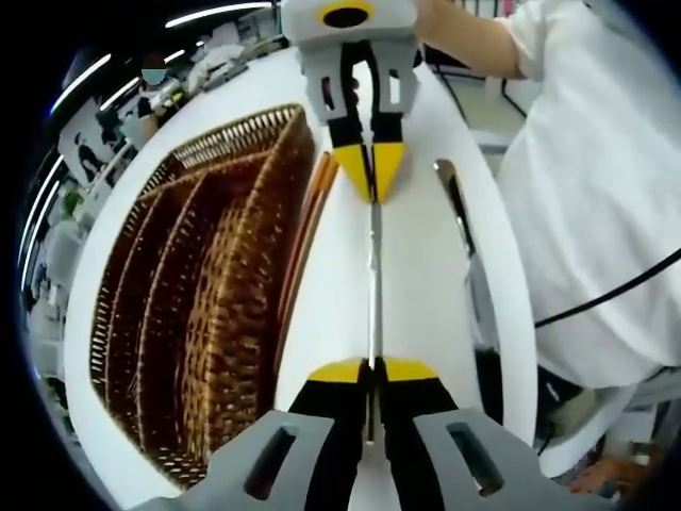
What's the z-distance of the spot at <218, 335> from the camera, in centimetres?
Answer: Its depth is about 9.0 centimetres.
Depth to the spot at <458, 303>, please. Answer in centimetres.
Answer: The camera is 13.2 centimetres from the spot at <458, 303>.
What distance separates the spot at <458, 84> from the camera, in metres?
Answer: The spot at <458, 84> sits about 1.695 metres away.
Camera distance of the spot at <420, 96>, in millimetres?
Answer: I'd say 271 millimetres.
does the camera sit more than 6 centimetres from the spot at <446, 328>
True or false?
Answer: True.
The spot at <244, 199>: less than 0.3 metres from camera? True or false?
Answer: True.
